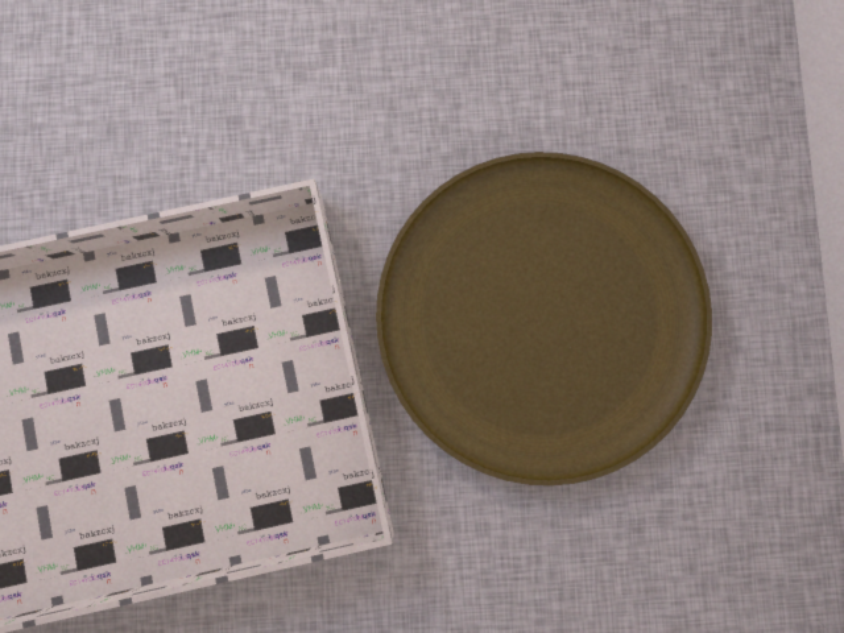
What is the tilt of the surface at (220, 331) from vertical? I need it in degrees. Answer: ~90°
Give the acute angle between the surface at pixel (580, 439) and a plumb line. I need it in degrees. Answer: ~75°
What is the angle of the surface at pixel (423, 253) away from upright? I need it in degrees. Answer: ~73°
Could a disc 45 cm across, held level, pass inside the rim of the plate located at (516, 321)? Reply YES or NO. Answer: NO
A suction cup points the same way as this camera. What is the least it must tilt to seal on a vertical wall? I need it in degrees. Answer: ~83°
